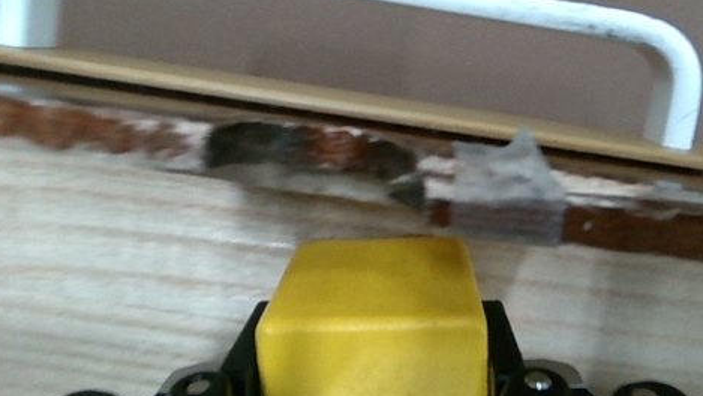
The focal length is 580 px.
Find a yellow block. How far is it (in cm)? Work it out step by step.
Location: (373, 347)
Edges: (258, 355), (486, 355)
Apparent size = 486 − 258 = 228 px
Physical size ≈ 4.8 cm
Depth = focal length × physical size / apparent size = 580 × 4.8 / 228 = 12.2 cm
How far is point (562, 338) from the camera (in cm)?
17.9
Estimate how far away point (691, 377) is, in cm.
18.4
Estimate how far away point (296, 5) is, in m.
0.278
